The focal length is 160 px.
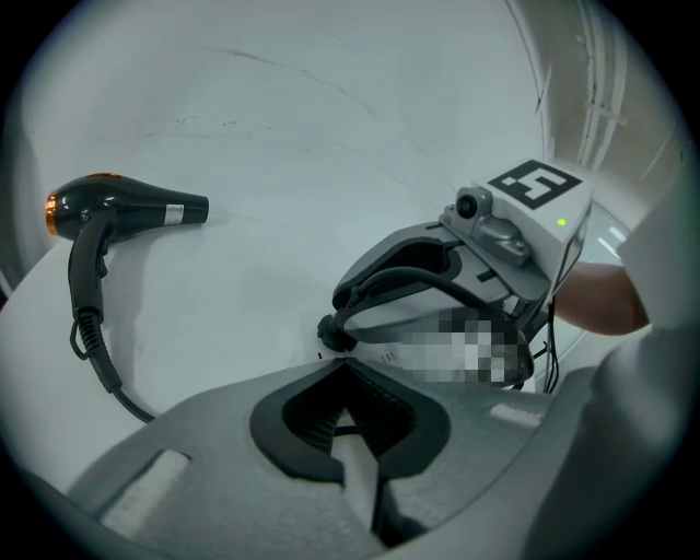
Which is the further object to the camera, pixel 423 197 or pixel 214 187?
pixel 423 197

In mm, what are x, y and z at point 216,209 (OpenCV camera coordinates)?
(-262, -138, 265)

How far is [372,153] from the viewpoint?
0.333 metres

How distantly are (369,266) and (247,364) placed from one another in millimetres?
121

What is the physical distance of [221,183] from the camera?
0.242 meters

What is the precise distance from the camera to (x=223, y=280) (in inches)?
6.32

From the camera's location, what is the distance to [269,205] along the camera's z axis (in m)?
0.315

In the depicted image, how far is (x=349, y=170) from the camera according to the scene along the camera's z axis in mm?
339

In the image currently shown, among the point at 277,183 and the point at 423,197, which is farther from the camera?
the point at 423,197

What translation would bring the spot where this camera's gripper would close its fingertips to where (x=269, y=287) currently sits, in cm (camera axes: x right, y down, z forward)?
(-10.0, -4.3, 7.5)

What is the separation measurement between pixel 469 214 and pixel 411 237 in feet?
0.156

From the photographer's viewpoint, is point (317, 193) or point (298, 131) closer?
point (298, 131)

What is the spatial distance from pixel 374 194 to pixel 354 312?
0.400 m

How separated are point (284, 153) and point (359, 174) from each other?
0.575 ft

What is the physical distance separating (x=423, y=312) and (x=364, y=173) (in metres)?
0.387

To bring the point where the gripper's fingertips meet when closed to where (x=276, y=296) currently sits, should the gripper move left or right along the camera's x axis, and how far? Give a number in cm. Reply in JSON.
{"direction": "left", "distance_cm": 8.8}

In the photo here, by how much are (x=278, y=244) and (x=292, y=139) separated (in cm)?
20.8

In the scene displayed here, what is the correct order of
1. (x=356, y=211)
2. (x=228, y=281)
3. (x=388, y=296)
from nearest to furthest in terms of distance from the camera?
(x=388, y=296) < (x=228, y=281) < (x=356, y=211)

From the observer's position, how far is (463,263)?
0.094 meters

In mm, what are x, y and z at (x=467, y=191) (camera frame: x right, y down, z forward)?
(87, -62, 96)

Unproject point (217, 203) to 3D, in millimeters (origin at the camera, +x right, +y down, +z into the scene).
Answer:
(-257, -147, 260)

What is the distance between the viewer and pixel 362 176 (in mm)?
362

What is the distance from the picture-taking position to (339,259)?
1.039 feet

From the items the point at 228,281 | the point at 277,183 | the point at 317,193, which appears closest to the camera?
the point at 228,281

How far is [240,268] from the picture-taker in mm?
187

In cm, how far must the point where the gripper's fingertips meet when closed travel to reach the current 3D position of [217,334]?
11.7

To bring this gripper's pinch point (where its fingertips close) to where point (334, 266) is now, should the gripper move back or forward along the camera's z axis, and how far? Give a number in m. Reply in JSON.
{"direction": "forward", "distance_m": 0.179}
